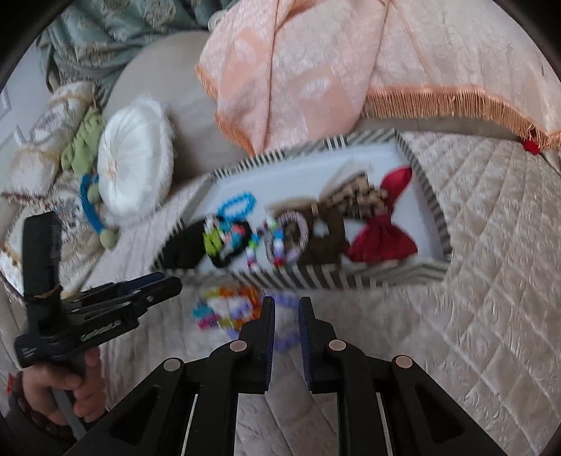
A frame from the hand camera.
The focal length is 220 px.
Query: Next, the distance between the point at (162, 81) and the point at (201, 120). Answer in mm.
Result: Around 187 millimeters, point to point.
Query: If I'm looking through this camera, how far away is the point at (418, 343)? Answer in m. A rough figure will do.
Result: Somewhere near 0.12 meters.
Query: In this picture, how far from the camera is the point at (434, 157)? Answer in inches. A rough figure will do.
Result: Its depth is about 9 inches.
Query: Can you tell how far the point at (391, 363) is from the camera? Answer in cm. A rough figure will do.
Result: Its depth is about 6 centimeters.
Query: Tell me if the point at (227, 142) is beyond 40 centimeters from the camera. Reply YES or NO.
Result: YES
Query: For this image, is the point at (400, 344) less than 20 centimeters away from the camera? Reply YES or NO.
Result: YES
